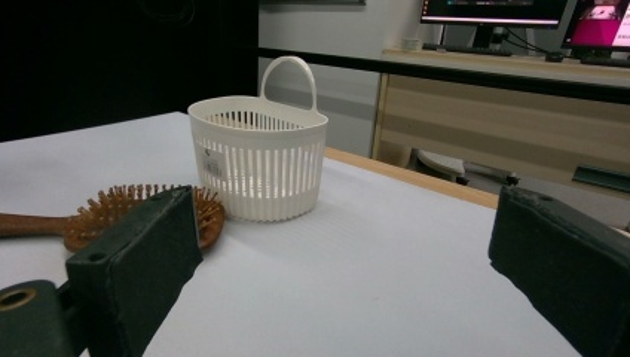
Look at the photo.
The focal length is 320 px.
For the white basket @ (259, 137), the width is 14.1 centimeters.
